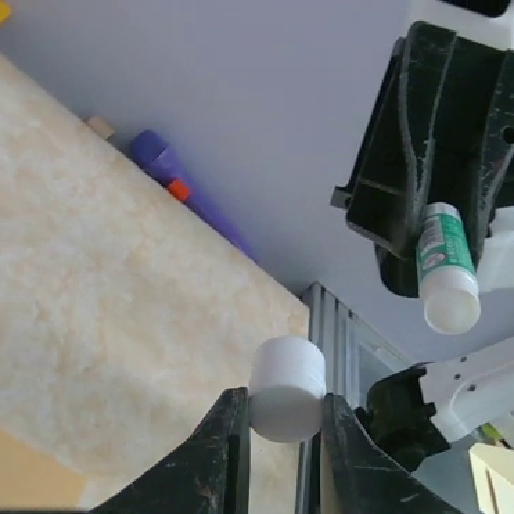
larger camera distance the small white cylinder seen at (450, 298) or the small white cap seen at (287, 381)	The small white cylinder.
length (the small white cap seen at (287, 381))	0.027 m.
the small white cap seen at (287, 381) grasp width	0.018 m.
